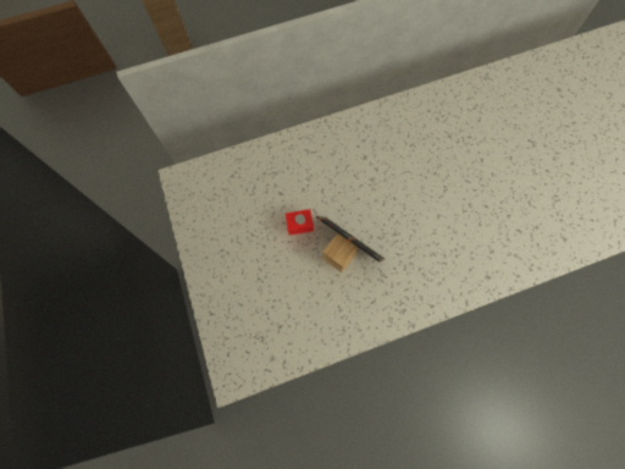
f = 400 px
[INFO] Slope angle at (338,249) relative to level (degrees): 0
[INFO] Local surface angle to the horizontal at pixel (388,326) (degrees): 0
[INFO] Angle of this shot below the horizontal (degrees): 68
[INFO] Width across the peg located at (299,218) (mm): 23
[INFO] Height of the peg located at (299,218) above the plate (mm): 9
